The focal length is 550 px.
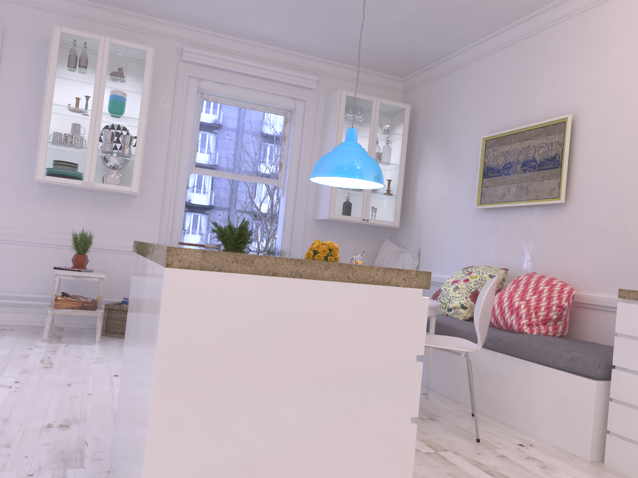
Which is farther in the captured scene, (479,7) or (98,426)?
(479,7)

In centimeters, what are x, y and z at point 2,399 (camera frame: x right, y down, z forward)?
(-155, 79, 270)

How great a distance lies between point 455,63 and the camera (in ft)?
17.5

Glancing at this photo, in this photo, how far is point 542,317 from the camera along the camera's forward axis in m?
3.52

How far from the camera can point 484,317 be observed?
9.52ft

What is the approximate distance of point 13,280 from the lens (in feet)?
15.8

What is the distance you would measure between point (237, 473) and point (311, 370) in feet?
0.90

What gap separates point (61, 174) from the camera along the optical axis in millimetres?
4593

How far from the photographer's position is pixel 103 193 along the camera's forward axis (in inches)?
200

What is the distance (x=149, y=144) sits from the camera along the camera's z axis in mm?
5234

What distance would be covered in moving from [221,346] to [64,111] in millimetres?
4105

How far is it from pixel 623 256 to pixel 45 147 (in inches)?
172

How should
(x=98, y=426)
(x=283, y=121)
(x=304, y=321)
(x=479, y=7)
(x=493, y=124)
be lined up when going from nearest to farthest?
(x=304, y=321)
(x=98, y=426)
(x=479, y=7)
(x=493, y=124)
(x=283, y=121)

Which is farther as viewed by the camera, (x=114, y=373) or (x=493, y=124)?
(x=493, y=124)

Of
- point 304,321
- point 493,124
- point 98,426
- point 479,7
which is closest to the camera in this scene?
point 304,321

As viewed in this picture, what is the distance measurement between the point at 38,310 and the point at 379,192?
11.1ft

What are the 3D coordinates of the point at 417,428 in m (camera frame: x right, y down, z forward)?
(0.52, 1.00, 2.92)

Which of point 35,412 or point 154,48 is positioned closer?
point 35,412

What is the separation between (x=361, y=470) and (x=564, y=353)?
1944 millimetres

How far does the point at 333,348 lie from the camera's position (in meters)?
1.30

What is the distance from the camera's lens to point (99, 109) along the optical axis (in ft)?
15.4

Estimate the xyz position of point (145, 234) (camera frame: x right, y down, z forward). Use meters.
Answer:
(-1.64, -0.04, 5.23)

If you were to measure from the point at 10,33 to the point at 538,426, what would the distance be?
16.7 feet
